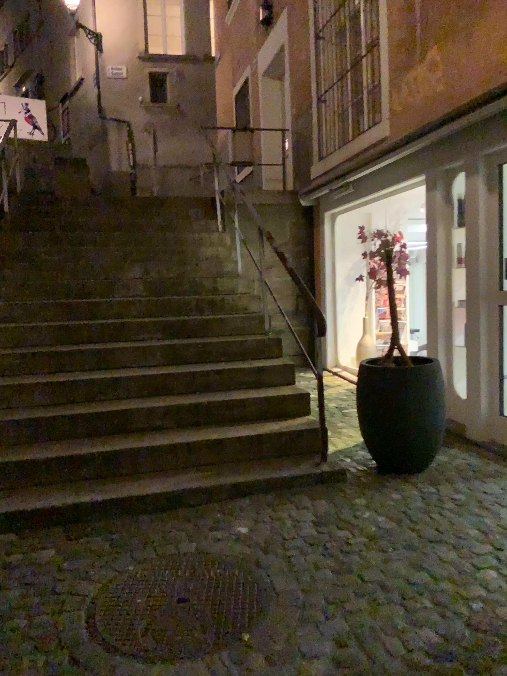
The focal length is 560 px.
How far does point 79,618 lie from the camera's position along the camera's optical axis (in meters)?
2.12

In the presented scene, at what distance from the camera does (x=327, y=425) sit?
4.49 m

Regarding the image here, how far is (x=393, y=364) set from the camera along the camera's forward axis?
3.41 m

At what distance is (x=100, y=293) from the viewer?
484 cm

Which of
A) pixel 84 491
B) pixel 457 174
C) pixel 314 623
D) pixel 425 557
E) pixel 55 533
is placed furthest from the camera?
pixel 457 174

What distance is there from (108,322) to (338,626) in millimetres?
3090

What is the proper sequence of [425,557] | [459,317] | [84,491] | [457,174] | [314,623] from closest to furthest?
[314,623] → [425,557] → [84,491] → [457,174] → [459,317]

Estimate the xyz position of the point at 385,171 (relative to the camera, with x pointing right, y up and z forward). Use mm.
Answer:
(1133, 1352, 4758)

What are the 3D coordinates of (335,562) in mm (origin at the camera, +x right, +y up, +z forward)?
(361, -1010, 2436)

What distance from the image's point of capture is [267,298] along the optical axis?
4.59 m

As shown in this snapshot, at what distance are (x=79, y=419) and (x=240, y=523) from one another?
51.8 inches

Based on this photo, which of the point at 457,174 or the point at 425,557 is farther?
the point at 457,174

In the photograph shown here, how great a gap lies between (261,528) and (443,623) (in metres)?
1.03

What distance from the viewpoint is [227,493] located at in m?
3.19

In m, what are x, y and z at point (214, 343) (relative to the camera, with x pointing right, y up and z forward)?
(-0.31, -0.10, 4.45)

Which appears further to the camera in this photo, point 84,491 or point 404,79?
point 404,79

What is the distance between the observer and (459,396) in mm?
4293

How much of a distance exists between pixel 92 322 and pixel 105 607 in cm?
264

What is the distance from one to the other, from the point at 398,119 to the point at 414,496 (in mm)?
2993

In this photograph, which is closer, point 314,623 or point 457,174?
point 314,623

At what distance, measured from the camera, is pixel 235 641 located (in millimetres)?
1967

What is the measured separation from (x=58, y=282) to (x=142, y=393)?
1.66 meters

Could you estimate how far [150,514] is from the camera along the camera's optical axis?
297 centimetres
